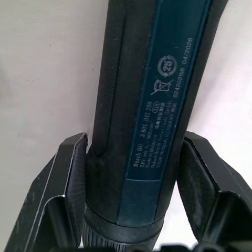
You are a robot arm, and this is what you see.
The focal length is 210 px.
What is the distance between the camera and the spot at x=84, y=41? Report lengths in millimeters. 86 millimeters
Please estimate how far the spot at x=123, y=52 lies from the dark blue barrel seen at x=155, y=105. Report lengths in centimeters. 1.9 centimeters
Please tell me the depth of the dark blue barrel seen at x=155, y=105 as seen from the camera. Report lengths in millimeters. 65 millimeters
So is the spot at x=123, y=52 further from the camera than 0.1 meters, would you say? No
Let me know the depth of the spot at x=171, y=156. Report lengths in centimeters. 7.4 centimeters
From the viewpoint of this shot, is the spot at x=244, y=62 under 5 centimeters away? No
